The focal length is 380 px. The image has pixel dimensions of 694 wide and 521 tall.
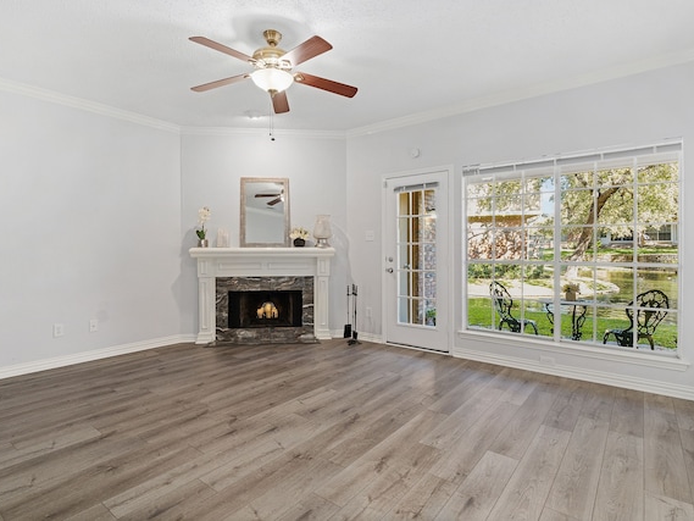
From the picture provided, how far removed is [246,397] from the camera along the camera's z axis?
302cm

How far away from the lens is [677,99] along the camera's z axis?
3.18 m

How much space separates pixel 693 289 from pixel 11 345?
19.6 feet

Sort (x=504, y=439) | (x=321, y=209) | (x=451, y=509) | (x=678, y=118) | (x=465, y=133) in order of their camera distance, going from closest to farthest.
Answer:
(x=451, y=509)
(x=504, y=439)
(x=678, y=118)
(x=465, y=133)
(x=321, y=209)

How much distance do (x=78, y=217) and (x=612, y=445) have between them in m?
4.99

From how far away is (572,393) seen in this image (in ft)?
10.5

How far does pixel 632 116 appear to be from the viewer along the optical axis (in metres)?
3.35

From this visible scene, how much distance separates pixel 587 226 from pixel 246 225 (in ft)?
12.4

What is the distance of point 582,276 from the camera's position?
15.3 feet

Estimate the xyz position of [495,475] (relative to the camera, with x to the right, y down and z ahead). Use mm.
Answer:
(773, 1118, 2019)

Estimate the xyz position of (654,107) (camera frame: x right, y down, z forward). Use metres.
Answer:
(2.55, -1.27, 3.26)

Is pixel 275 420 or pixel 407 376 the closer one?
pixel 275 420

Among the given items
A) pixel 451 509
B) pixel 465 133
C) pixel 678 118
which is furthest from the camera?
pixel 465 133

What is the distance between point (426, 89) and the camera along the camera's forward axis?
3835 mm

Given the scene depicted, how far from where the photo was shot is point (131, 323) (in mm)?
4400

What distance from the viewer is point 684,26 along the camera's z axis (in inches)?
109

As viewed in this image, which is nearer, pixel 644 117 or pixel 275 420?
pixel 275 420

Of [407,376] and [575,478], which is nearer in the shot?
[575,478]

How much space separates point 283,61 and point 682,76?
125 inches

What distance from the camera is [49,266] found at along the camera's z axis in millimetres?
3759

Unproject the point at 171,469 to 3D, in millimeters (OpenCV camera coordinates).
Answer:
(-935, 1109, 2003)

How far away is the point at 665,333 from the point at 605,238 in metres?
3.20

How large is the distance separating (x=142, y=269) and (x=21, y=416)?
212 cm
